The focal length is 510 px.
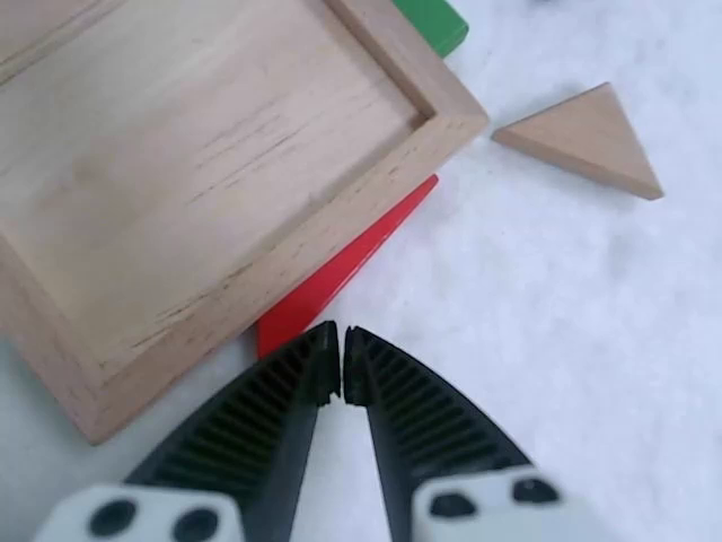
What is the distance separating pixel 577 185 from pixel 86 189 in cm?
12.6

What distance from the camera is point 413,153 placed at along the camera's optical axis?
0.419ft

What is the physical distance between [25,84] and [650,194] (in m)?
0.16

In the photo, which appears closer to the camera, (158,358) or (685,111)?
(158,358)

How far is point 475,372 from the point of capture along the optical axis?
0.13 metres

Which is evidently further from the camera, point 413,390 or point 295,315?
point 295,315

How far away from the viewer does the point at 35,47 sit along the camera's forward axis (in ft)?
0.42

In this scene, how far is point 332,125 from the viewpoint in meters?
0.13

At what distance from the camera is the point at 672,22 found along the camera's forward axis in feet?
0.47

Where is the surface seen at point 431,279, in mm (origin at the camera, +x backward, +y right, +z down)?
(-134, 15, 2)

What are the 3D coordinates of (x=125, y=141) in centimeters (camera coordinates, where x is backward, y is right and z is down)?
(-12.6, -6.1, -3.2)

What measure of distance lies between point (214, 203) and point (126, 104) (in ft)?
0.11

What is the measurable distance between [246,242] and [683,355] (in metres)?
0.12

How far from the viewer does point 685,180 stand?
0.14 metres

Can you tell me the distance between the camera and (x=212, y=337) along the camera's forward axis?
122 millimetres

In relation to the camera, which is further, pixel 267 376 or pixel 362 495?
pixel 362 495

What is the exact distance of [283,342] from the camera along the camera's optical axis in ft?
0.41

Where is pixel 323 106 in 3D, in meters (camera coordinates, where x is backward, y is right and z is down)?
(-0.130, -0.013, -0.042)

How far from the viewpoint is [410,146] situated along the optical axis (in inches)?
5.02

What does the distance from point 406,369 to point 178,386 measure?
0.06 metres

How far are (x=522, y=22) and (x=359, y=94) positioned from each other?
52mm
